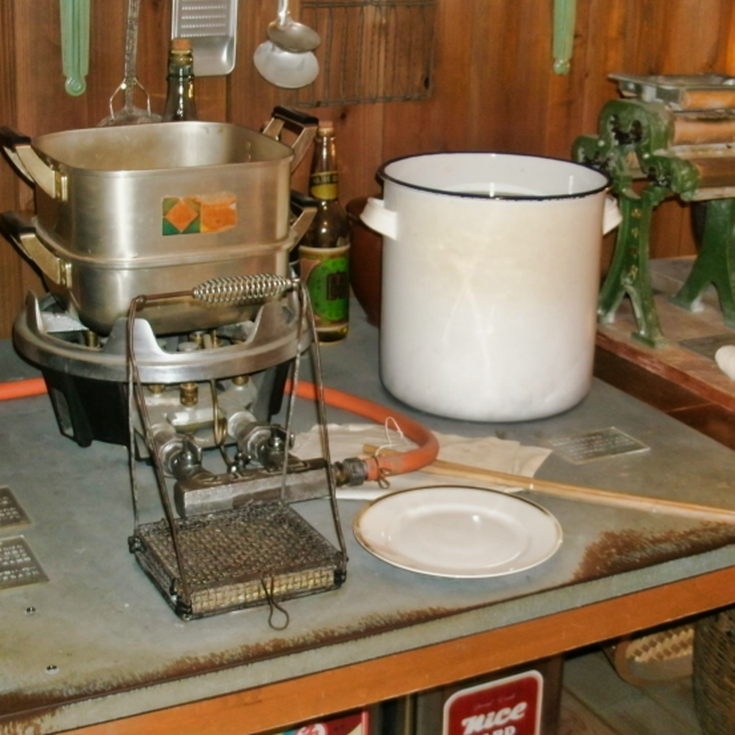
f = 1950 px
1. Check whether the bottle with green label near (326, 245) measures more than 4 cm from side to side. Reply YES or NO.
YES.
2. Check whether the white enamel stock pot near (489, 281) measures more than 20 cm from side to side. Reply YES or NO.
YES.
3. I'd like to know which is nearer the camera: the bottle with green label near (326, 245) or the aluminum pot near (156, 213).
The aluminum pot.
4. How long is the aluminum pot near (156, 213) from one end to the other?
0.344 m.
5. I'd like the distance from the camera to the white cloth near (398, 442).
2.281 m.
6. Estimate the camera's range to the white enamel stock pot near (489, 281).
2.305 m.
